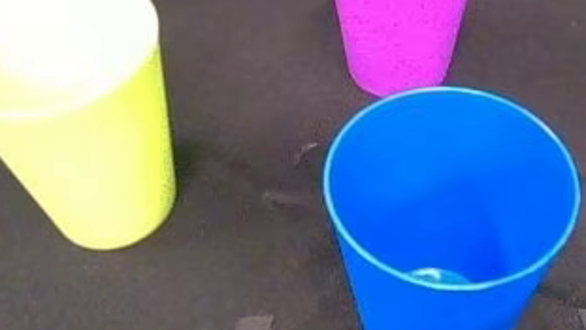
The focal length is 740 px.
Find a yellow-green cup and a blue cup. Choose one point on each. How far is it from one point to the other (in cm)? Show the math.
Yellow-green cup: at (51, 63), depth ≈ 24.8 cm
Blue cup: at (453, 189), depth ≈ 23.4 cm
Offset across the image ≈ 13.9 cm
Depth offset = 24.8 − 23.4 = 1.4 cm
Distance = √(offset across the image² + depth offset²) = √(13.9² + 1.4²) = 14.0 cm
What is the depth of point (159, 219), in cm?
27.0
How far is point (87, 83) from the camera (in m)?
0.258
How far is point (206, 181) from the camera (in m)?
0.288
